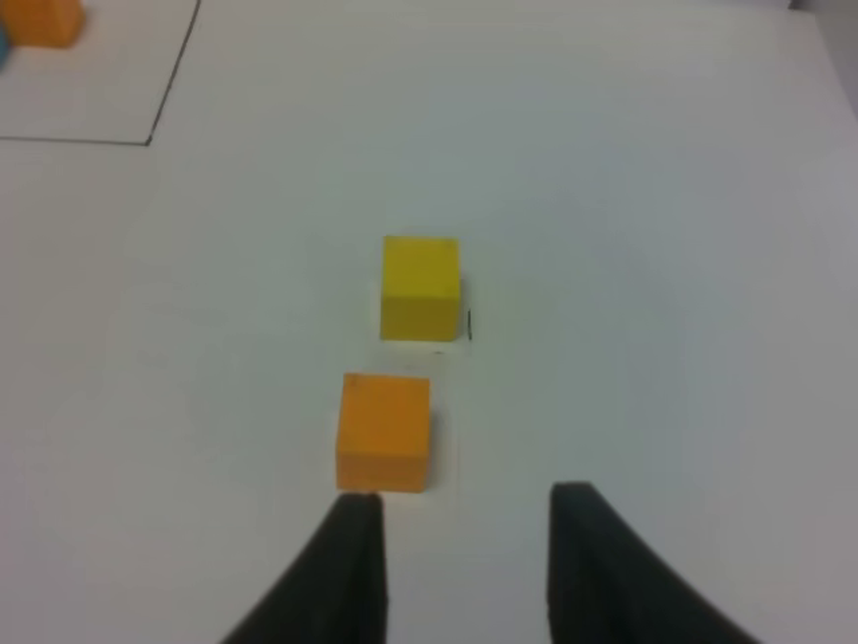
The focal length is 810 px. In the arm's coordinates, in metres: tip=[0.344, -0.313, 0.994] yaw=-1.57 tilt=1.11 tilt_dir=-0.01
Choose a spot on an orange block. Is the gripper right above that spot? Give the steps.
Orange block: pixel (382, 442)
Going straight down, the gripper lands: below the image
Gap right in the image ≈ -0.011 m
Gap up in the image ≈ 0.141 m
Image right, in the arm's axes = (cos(yaw), sin(yaw)) = (cos(-1.57), sin(-1.57)) = (0.001, -1.000)
Image up, in the arm's axes = (-sin(yaw), cos(yaw)) = (1.000, 0.001)
Move = gap right · image right + gap up · image up = -0.011 · (0.001, -1.000) + 0.141 · (1.000, 0.001) = (0.141, 0.011) m
New position = tip + move = (0.344, -0.313) + (0.141, 0.011) = (0.485, -0.302) m
Distance to move = √(0.141² + 0.011²) = 0.141 m
Lined up (within 0.02 m)? 0.141 ≥ 0.02, so no
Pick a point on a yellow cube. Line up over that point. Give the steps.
Yellow cube: pixel (421, 282)
Going straight down, the gripper lands: below the image
Gap right in the image ≈ 0.006 m
Gap up in the image ≈ 0.234 m
Image right, in the arm's axes = (cos(yaw), sin(yaw)) = (cos(-1.57), sin(-1.57)) = (0.001, -1.000)
Image up, in the arm's axes = (-sin(yaw), cos(yaw)) = (1.000, 0.001)
Move = gap right · image right + gap up · image up = 0.006 · (0.001, -1.000) + 0.234 · (1.000, 0.001) = (0.234, -0.006) m
New position = tip + move = (0.344, -0.313) + (0.234, -0.006) = (0.578, -0.319) m
Distance to move = √(0.234² + (-0.006)²) = 0.234 m
Lined up before moving (within 0.02 m)? 0.234 ≥ 0.02, so no
